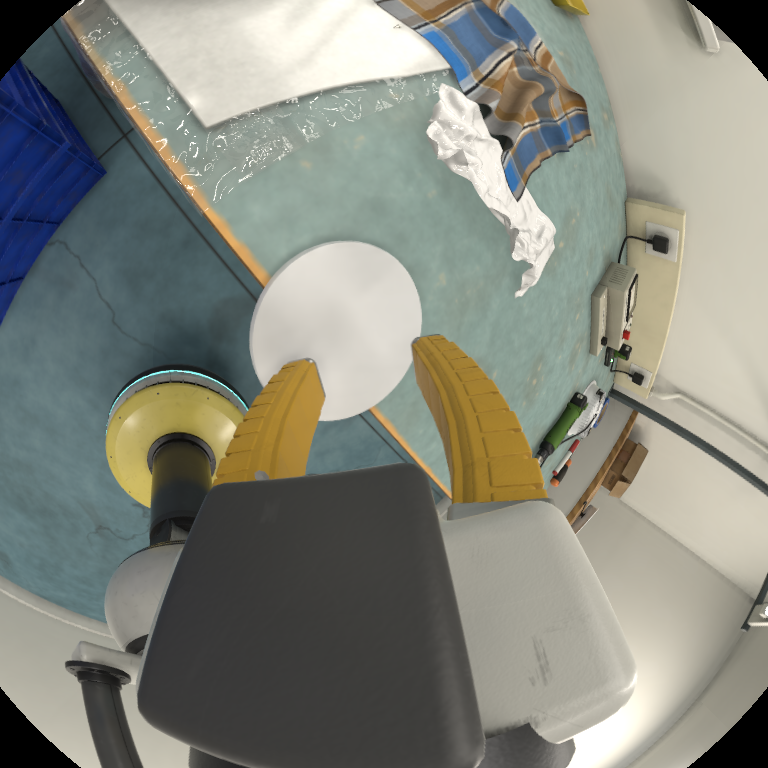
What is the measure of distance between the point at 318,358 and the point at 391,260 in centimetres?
8.4

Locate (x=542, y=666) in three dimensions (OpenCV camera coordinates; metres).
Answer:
(0.021, 0.037, 0.022)

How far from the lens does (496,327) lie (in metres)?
0.300

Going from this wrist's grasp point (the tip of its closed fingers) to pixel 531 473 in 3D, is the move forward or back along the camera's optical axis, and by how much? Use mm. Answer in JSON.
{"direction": "back", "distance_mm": 104}

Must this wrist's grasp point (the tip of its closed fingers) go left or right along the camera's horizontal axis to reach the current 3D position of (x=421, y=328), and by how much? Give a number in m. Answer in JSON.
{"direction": "right", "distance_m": 0.041}

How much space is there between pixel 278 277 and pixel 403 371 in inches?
4.94

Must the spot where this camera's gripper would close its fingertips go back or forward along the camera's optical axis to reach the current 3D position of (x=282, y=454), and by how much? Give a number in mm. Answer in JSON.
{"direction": "back", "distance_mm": 71}

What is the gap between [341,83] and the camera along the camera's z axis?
115 mm

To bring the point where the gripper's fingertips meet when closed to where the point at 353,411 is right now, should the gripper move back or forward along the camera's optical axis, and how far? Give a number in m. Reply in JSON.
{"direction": "forward", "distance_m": 0.061}

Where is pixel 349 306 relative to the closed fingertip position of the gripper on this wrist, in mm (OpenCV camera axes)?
(-13, -44, 20)

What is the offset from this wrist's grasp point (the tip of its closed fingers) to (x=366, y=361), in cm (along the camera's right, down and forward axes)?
(-0.3, -1.0, 4.7)

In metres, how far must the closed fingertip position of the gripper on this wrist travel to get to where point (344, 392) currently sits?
0.053

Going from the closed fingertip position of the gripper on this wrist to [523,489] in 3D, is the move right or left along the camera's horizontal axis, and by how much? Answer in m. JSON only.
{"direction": "right", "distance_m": 0.044}

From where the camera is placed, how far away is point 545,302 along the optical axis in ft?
1.121

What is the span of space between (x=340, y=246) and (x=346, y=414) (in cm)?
12.4

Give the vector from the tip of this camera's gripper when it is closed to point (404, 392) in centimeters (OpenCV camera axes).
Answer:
(2.8, 1.5, 9.4)

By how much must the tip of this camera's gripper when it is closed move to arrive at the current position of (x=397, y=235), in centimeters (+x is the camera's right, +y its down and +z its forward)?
(2.0, -10.0, 2.4)

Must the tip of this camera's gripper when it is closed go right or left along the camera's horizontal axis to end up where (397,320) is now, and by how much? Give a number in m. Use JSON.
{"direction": "right", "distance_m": 0.020}

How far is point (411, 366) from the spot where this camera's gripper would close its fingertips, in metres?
0.092

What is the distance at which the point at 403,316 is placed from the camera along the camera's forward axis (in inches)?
8.55
